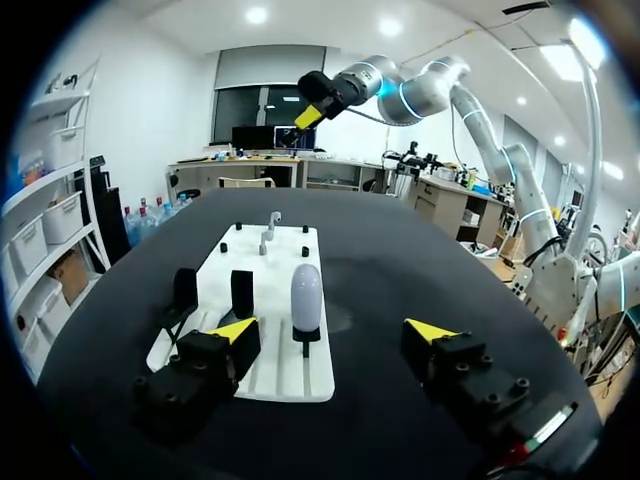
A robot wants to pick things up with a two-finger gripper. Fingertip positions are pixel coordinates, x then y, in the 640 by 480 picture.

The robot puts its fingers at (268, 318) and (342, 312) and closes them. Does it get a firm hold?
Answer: Yes

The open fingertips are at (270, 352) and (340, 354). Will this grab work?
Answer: No

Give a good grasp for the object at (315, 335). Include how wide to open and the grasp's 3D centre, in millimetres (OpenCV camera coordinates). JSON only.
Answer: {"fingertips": [[277, 312], [334, 311]], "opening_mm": 44, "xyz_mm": [-18, 52, 156]}

